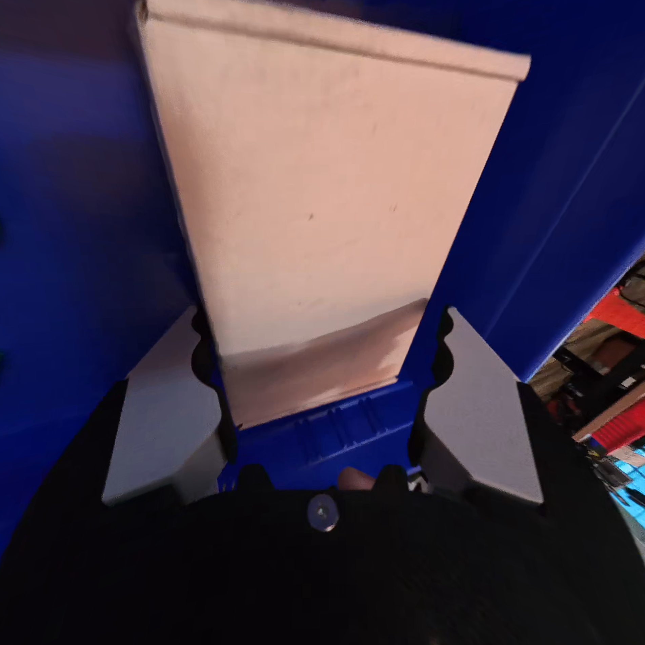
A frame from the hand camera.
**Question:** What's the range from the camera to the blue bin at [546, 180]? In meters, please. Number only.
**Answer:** 0.097

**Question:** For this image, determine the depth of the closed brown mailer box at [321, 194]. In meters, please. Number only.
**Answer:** 0.083

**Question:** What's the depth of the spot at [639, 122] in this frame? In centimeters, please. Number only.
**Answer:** 7.5

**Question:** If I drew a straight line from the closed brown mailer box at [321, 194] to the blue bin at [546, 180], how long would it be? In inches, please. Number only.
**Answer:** 3.2

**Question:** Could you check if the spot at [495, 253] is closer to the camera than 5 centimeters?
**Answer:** Nope.

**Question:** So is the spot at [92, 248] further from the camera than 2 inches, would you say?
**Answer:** Yep.

